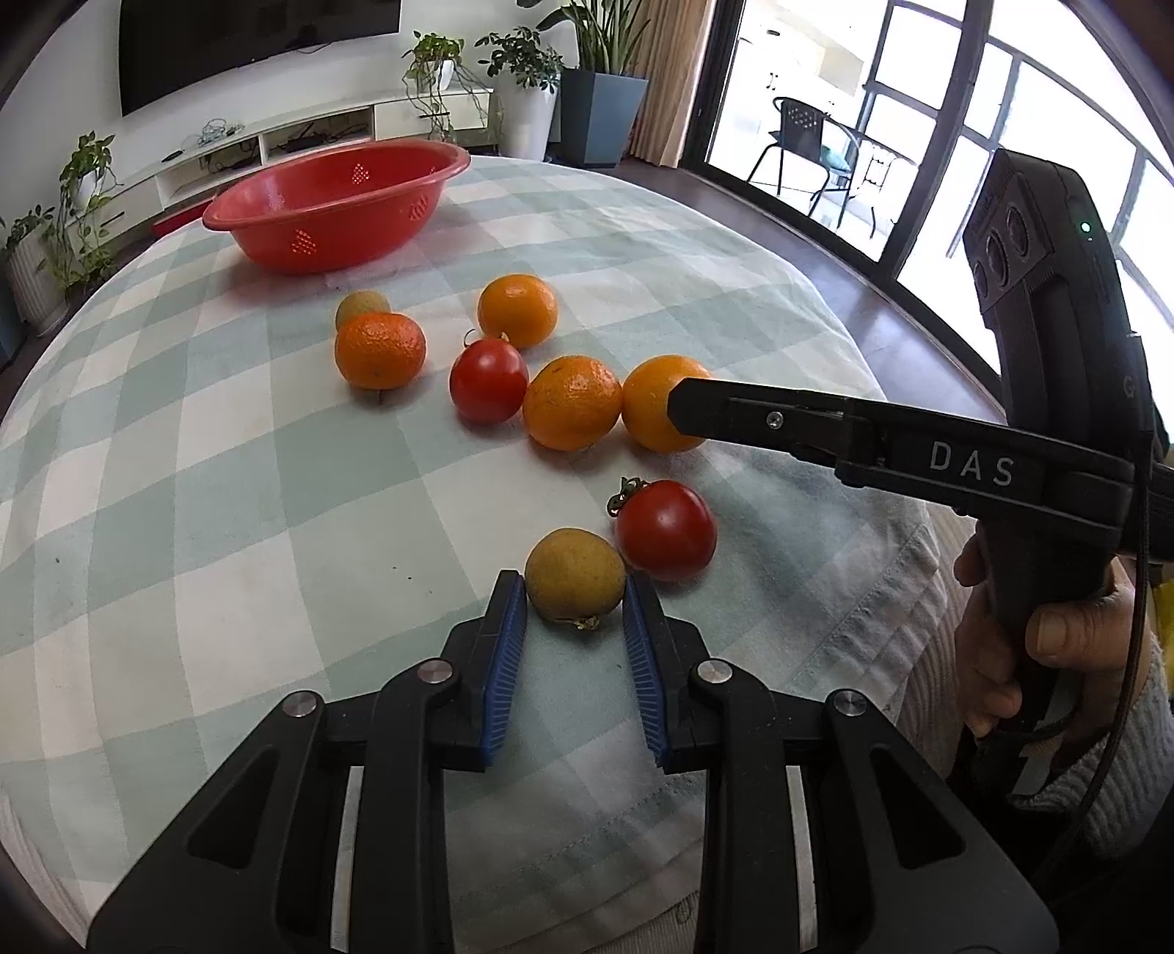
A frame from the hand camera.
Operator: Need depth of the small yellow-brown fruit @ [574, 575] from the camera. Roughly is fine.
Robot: The depth is 11 centimetres.
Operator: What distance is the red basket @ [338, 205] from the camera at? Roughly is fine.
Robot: I'd estimate 18 centimetres.
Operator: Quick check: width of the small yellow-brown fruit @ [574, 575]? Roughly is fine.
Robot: 3 centimetres wide.
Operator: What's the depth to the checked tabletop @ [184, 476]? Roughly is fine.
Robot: 14 centimetres, roughly.
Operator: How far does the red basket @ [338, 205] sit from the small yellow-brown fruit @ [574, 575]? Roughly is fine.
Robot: ~22 centimetres
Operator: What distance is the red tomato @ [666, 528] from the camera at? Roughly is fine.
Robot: Close to 13 centimetres.
